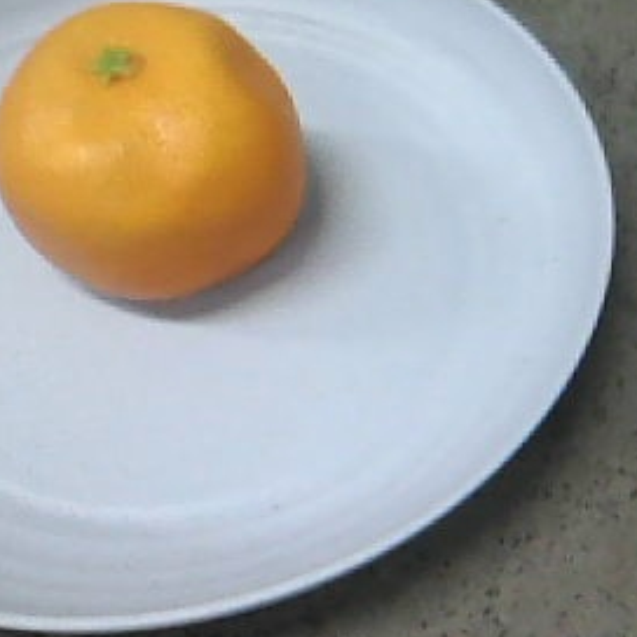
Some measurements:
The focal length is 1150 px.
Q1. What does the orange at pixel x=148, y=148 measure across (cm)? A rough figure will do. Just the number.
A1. 7

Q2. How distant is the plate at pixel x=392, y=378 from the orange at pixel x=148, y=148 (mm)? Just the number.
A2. 79

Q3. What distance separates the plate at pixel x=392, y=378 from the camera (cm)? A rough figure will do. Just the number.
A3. 29

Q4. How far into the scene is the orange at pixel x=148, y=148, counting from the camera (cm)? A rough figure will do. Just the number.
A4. 26

